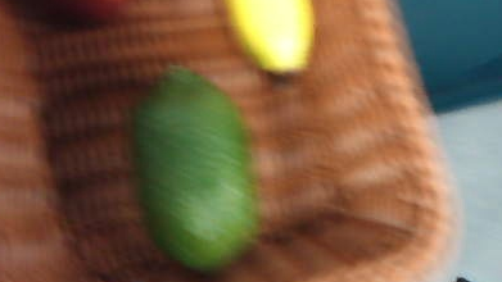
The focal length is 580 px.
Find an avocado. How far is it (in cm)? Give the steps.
Pixel: (193, 171)
Opposite edges: (181, 68), (206, 272)
Apparent size = √((206 - 181)² + (272 - 68)²) = 206 px
Physical size ≈ 8.8 cm
Distance = focal length · physical size / apparent size = 580 · 8.8 / 206 = 24.8 cm
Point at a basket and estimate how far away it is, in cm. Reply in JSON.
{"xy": [397, 236], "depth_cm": 25.7}
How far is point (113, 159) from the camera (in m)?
0.278
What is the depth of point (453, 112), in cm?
33.2
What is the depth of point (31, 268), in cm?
23.5
